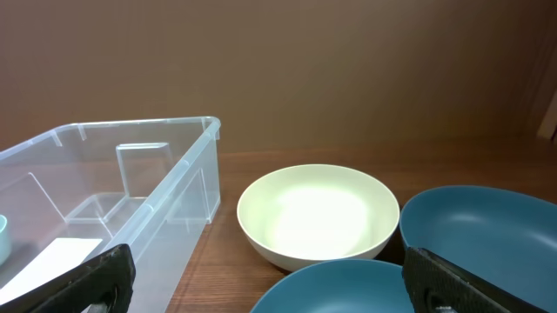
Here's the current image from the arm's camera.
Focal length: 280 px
How far should I advance the hand so its fingertips are level with the blue bowl near (486, 226)?
Answer: Approximately 21.6 cm.
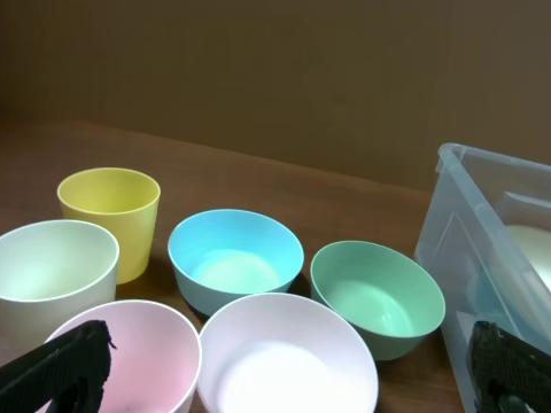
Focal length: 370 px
How far should I advance the hand so its fingertips are level with the blue bowl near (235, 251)?
Answer: Approximately 25.8 cm.
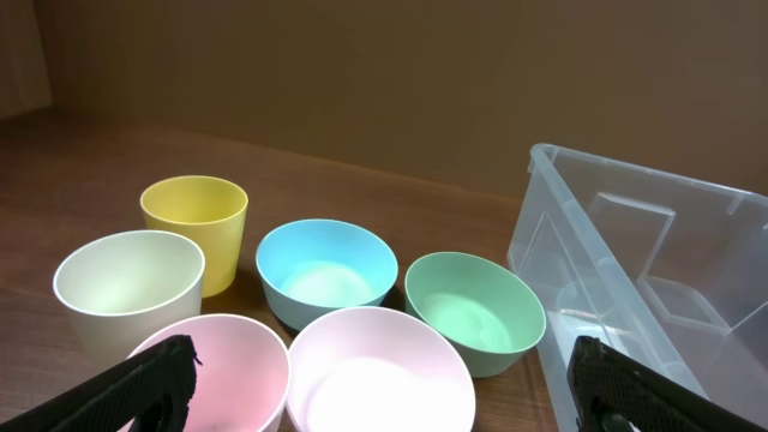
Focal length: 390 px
How far should I advance the hand so its fingertips are level with the yellow cup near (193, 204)?
Answer: Approximately 23.4 cm.
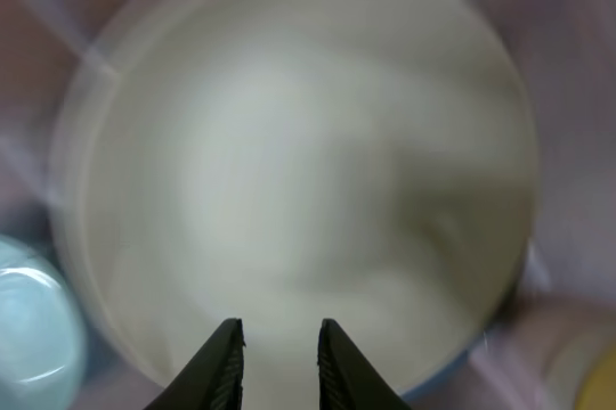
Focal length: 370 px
How far should I advance the hand so its fingertips are level with the blue bowl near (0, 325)?
Answer: Approximately 9.5 cm.
